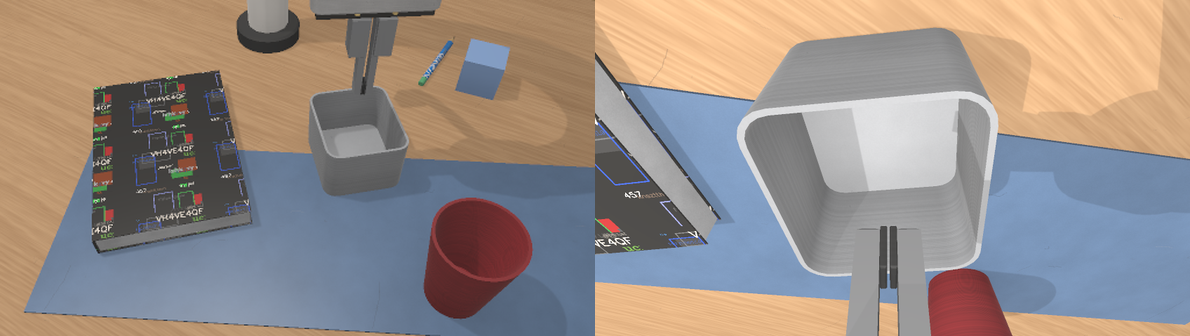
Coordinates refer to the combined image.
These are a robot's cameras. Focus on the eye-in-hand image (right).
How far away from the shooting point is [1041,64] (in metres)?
0.154

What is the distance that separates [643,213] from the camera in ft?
0.619

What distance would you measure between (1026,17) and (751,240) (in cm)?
23.4

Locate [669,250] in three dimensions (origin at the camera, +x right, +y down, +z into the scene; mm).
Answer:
(-180, 67, 252)

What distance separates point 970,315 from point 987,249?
5.2 cm

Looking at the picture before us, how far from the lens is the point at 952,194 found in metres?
0.190

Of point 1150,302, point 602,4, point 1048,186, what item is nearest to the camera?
point 602,4

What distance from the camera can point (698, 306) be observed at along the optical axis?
31.9cm

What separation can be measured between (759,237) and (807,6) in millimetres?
174

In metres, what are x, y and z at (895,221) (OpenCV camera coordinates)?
(0.002, 0.031, 0.183)

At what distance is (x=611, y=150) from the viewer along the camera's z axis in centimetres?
15.8

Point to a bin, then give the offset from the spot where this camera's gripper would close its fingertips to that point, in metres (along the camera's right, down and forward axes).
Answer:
(874, 146), offset (-0.009, -0.034, 0.083)

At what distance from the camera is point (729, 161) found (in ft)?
0.629

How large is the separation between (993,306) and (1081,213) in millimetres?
98

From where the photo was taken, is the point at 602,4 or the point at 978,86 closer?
the point at 978,86

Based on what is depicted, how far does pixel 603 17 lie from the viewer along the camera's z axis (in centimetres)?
14.0

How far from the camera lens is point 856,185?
20.1cm

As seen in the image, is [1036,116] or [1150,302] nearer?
[1036,116]
